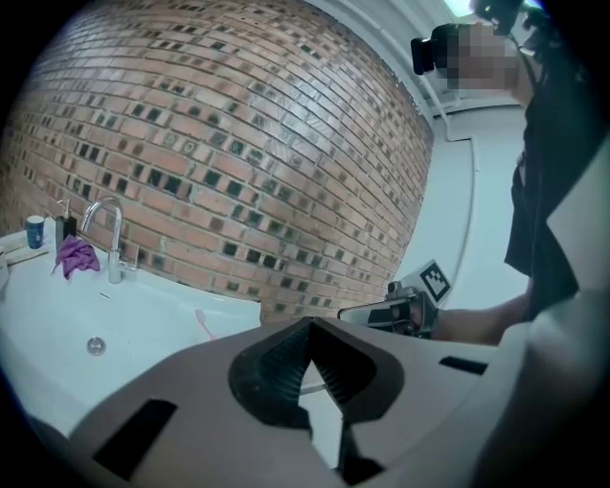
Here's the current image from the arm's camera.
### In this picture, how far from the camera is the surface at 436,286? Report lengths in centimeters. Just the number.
18.1

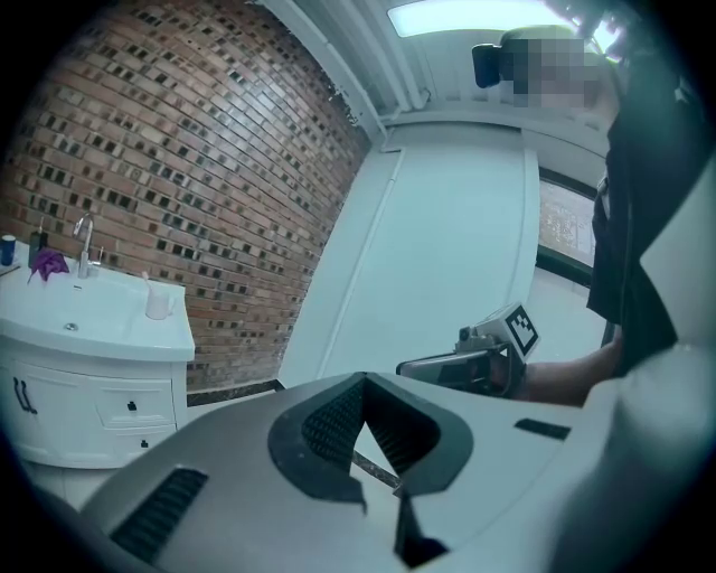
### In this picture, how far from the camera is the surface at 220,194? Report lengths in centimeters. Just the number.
63.4

